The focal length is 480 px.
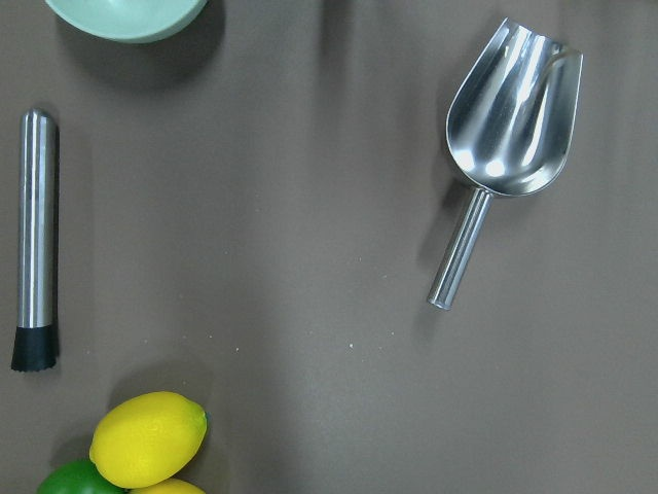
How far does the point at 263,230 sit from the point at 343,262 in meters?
0.073

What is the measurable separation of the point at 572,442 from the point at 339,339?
22.7cm

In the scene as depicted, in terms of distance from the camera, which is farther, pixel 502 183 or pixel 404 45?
pixel 404 45

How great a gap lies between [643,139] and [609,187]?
1.94 inches

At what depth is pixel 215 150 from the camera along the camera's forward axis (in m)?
0.393

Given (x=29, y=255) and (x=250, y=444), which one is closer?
(x=29, y=255)

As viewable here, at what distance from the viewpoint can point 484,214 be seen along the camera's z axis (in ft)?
1.170

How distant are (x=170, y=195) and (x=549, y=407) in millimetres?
374

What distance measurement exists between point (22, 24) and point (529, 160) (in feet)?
1.374

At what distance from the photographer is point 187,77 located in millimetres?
388

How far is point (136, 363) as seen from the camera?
40.4 cm

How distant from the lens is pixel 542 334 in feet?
1.351

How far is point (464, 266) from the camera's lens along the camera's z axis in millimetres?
355

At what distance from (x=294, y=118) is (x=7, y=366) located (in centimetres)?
32.0

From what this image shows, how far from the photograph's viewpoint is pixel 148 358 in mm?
404

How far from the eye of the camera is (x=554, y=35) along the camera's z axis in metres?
0.393

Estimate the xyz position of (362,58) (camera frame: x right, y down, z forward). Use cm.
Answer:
(2.6, -15.4, 39.0)

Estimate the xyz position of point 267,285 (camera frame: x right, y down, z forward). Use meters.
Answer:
(-0.053, 0.034, 0.402)

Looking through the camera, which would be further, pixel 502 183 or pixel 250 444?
pixel 250 444

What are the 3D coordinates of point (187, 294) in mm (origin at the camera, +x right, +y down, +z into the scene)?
(-120, 42, 401)

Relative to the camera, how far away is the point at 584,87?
15.62 inches
